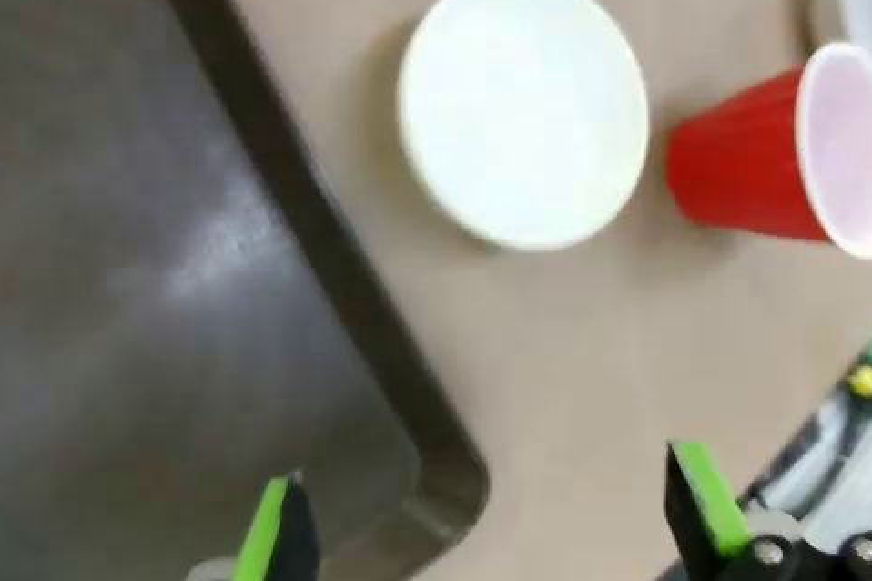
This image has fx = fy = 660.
For the white bowl @ 519,91, the width is 4.4 inches.
